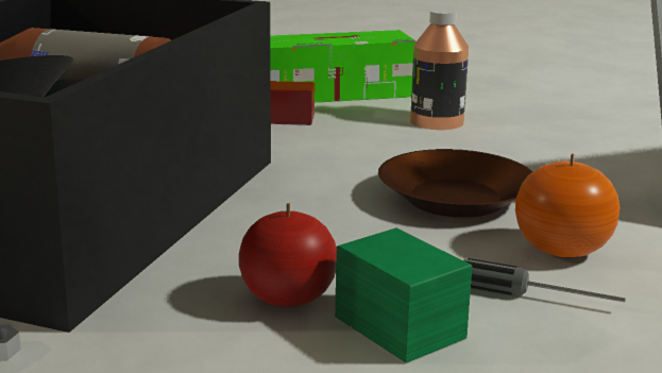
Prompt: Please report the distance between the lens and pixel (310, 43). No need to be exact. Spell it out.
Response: one hundred twenty-two centimetres

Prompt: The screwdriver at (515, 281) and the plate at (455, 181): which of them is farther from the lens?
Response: the plate

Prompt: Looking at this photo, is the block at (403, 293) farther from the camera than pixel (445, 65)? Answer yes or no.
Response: no

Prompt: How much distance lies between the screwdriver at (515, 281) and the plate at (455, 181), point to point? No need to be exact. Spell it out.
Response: twenty-four centimetres

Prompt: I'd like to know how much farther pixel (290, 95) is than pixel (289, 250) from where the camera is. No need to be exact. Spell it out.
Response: forty-four centimetres

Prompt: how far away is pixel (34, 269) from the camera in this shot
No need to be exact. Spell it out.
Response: sixty-eight centimetres

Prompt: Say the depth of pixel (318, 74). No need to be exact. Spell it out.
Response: one hundred twenty-two centimetres

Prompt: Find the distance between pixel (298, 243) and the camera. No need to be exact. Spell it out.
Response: seventy centimetres

